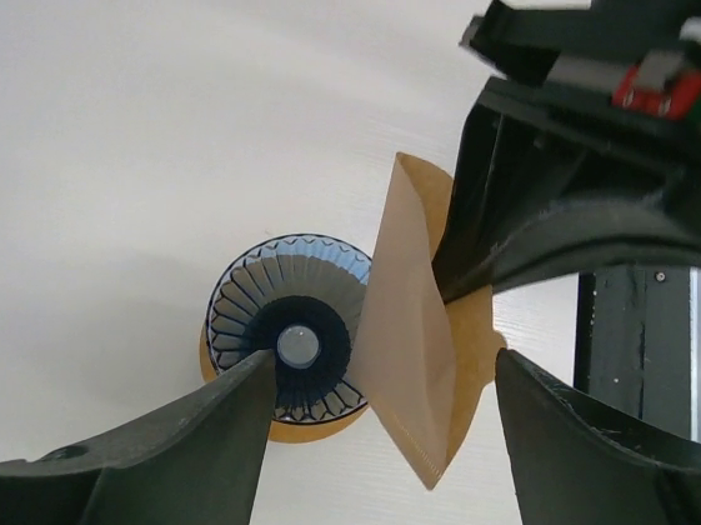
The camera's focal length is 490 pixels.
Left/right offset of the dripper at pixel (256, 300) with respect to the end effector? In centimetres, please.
Roughly 7.0 cm left for the dripper at pixel (256, 300).

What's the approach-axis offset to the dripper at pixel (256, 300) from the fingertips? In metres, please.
0.088 m more.

